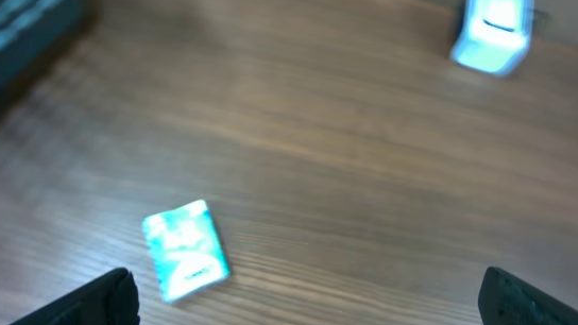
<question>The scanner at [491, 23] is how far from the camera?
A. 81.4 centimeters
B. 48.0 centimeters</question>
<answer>B</answer>
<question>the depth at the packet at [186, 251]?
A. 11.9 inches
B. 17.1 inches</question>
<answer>A</answer>
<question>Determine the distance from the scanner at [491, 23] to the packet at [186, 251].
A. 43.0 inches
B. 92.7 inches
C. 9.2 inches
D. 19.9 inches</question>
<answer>D</answer>
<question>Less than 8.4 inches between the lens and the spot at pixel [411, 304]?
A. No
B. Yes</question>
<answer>A</answer>
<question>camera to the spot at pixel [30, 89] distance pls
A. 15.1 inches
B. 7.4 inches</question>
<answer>A</answer>
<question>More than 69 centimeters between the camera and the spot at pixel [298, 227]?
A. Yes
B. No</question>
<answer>B</answer>
